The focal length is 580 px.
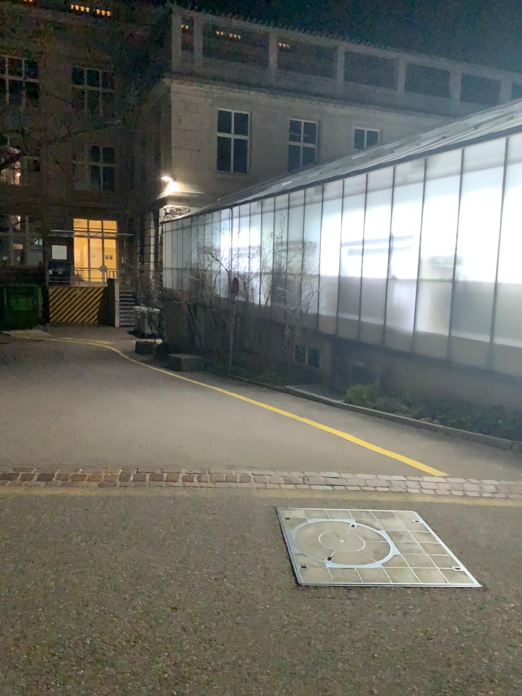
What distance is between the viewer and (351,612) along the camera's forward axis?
9.86 feet

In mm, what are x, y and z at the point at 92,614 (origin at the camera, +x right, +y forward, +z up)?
(-832, 2867, -1362)

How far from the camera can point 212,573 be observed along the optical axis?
3.32 metres

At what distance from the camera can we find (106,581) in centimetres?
317

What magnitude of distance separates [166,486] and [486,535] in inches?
95.0

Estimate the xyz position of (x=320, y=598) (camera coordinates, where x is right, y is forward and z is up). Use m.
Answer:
(0.33, 3.12, -1.39)

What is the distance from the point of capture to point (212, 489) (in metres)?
4.63

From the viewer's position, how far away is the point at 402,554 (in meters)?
3.66

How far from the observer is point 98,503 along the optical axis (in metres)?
4.23

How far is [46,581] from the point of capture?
314cm

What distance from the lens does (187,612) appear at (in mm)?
2934

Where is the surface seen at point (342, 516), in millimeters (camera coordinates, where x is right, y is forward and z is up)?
(603, 4207, -1285)

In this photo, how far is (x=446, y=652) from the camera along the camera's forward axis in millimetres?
2725

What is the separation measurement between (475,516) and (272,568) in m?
1.81
